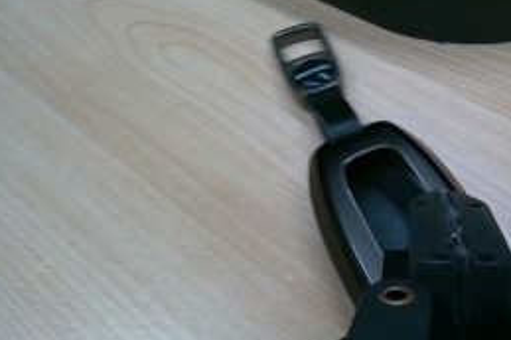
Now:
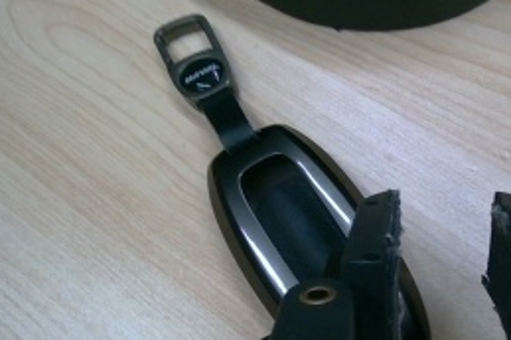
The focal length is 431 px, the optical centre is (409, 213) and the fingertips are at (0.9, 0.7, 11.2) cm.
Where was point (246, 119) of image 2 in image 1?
[353, 114]
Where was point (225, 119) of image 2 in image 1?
[332, 114]
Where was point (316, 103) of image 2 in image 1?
[422, 108]
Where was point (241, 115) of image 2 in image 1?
[348, 110]
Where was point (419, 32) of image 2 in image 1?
out of view
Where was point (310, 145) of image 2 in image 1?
[418, 142]
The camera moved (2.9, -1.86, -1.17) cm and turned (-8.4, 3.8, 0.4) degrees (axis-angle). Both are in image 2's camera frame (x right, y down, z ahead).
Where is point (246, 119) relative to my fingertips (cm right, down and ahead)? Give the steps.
Same point in image 1: (353, 114)
Lens distortion: small
With the camera's turn undone = (353, 114) rotated by (8.4, -3.8, -0.4) degrees = (319, 44)
Disparity in y = 44 - 119 = -75 px
Pixels from centre = 44 - 213 = -169 px
Depth = (focal length × move down - pixels from centre × move ahead) / disparity = (431 × (-1.86) - (-169) × (-1.17)) / (-75) = (-801.66 - 197.73) / (-75) = -999.39 / (-75) = 13.3 cm
Right of the camera = (x - centre x) × depth / focal length = (246 - 409) × 13.3 / 431 = -5.0 cm
Down from the camera = (y - centre y) × depth / focal length = (119 - 213) × 13.3 / 431 = -2.9 cm
Offset = (right, down, depth) - fingertips = (-5.0, -2.9, 13.3) - (0.9, 0.7, 11.2) = (-5.9, -3.6, 2.1) cm
If I closed now, would that point be between the fingertips? no
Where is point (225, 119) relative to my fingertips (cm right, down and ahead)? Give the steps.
Same point in image 1: (332, 114)
Lens distortion: small
With the camera's turn undone = (332, 114) rotated by (8.4, -3.8, -0.4) degrees = (297, 43)
Disparity in y = 43 - 119 = -76 px
Pixels from centre = 43 - 213 = -170 px
Depth = (focal length × move down - pixels from centre × move ahead) / disparity = (431 × (-1.86) - (-170) × (-1.17)) / (-76) = (-801.66 - 198.9) / (-76) = -1000.56 / (-76) = 13.2 cm
Right of the camera = (x - centre x) × depth / focal length = (225 - 409) × 13.2 / 431 = -5.6 cm
Down from the camera = (y - centre y) × depth / focal length = (119 - 213) × 13.2 / 431 = -2.9 cm
Offset = (right, down, depth) - fingertips = (-5.6, -2.9, 13.2) - (0.9, 0.7, 11.2) = (-6.5, -3.6, 2.0) cm
If I closed now, would that point be between the fingertips? no
